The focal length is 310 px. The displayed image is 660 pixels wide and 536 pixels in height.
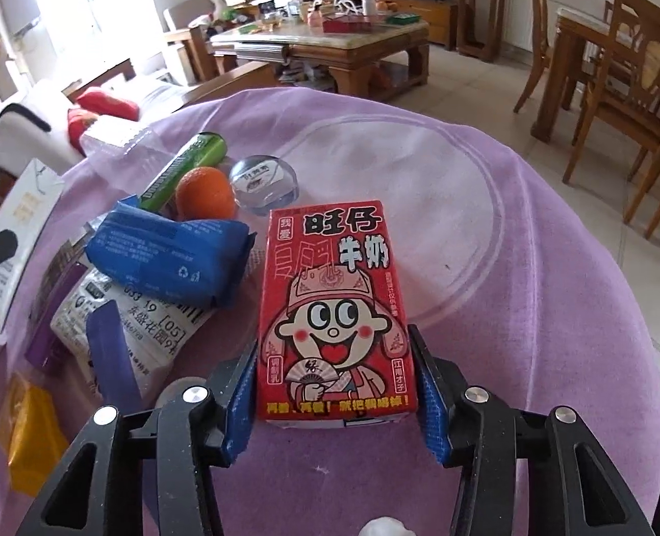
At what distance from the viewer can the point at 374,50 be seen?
1.24m

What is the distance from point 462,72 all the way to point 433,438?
2572mm

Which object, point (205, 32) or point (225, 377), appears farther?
point (205, 32)

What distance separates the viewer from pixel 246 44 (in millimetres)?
1558

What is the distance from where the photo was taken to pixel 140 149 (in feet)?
0.73

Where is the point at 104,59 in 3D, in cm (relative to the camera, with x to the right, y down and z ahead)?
(-215.1, -196.2, 192.9)

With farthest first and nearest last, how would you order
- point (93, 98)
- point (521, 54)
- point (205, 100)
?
point (521, 54) → point (93, 98) → point (205, 100)

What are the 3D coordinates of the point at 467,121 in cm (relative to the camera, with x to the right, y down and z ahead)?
(75.3, -79.4, 147.5)

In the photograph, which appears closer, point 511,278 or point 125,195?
point 511,278

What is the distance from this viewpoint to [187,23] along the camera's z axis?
2.19 m

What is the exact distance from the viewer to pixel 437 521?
0.09 m

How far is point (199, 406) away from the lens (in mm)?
70

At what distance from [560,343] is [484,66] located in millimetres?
2772

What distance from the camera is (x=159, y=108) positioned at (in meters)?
1.22

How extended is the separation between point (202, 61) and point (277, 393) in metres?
2.83

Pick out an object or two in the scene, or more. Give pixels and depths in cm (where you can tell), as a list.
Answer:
- floor (483, 86): 174.6 cm
- clear plastic lid (263, 183)
- red milk carton (332, 311): 10.0 cm
- green can (187, 168)
- yellow wrapper (29, 433)
- blue packet (167, 255)

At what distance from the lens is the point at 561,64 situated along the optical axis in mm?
974

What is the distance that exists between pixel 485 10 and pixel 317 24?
1.77 m
